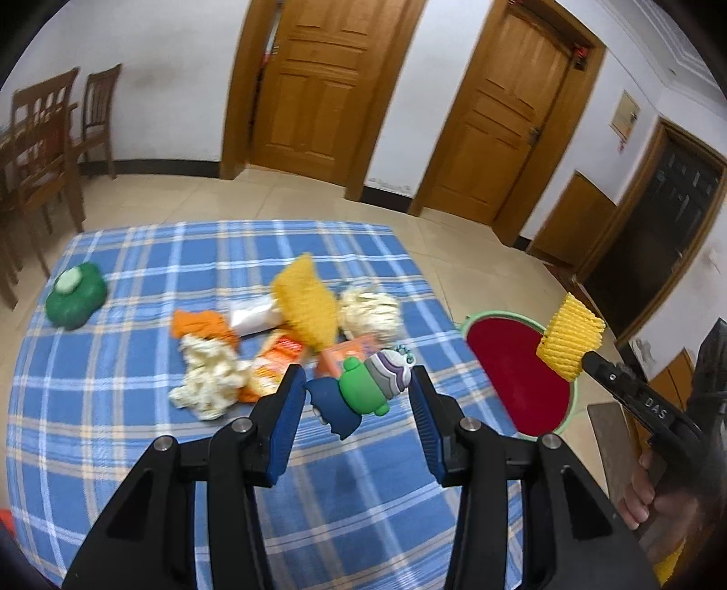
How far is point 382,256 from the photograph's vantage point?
1.371 ft

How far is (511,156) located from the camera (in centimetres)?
179.2

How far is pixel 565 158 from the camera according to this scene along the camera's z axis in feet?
4.927

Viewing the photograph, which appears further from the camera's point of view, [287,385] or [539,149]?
[539,149]

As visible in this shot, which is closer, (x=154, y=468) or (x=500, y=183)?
(x=154, y=468)

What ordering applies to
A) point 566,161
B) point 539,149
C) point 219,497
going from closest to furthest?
point 219,497 → point 566,161 → point 539,149

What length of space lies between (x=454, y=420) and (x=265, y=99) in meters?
2.173

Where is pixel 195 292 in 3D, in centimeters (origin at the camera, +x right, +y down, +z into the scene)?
(-18.6, -0.9, 27.7)

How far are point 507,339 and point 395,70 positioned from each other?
157.1 cm

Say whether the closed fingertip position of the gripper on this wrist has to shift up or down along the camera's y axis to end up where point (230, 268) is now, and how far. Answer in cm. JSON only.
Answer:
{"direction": "up", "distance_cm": 7.4}

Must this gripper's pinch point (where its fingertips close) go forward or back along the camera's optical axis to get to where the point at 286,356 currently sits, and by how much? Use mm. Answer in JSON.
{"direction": "forward", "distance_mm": 102}

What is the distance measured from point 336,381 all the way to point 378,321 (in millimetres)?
144

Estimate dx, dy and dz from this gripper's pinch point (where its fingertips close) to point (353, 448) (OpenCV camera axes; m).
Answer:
(-0.005, 0.090, 0.081)

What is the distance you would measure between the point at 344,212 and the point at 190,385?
1614 millimetres

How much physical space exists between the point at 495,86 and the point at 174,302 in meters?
2.221

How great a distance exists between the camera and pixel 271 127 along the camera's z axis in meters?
1.679

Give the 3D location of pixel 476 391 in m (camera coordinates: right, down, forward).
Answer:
(0.131, 0.102, 0.282)

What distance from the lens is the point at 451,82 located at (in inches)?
48.42

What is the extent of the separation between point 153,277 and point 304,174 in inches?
74.10

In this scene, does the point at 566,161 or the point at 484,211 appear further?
the point at 484,211

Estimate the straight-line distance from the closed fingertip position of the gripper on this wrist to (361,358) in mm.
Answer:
94

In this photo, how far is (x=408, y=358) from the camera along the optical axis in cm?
11.8

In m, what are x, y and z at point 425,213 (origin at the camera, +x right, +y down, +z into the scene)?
(0.500, -0.664, 2.025)

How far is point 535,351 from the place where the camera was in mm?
449

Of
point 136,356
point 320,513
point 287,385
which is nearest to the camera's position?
point 287,385

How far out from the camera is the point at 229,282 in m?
0.303

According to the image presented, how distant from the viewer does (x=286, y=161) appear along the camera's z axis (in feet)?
6.051
